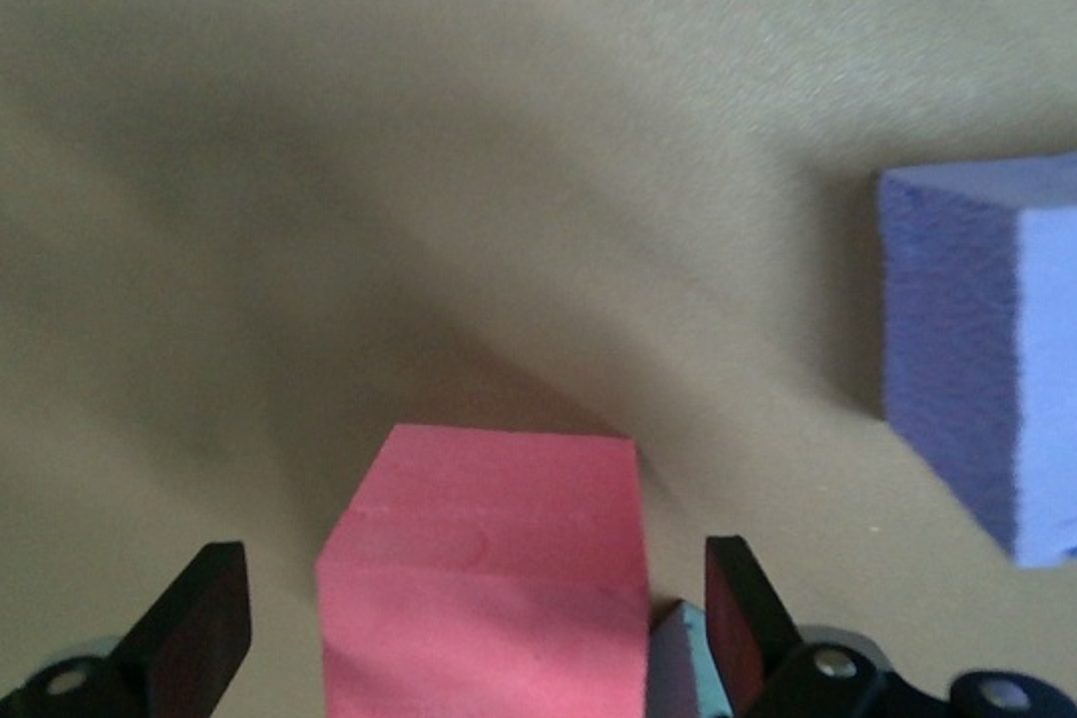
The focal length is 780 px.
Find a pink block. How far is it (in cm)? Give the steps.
Pixel: (482, 562)
Edges: (319, 584), (646, 584)
Size in pixels = 646 - 319 = 327 px
Physical size ≈ 5.7 cm
Depth = focal length * physical size / size in pixels = 780 * 5.7 / 327 = 13.6 cm
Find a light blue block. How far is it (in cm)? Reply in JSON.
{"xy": [682, 684], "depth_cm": 17.1}
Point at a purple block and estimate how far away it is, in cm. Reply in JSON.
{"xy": [1027, 263], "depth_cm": 11.4}
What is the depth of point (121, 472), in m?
0.203
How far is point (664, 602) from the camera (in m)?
0.197
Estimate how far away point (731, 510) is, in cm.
19.0
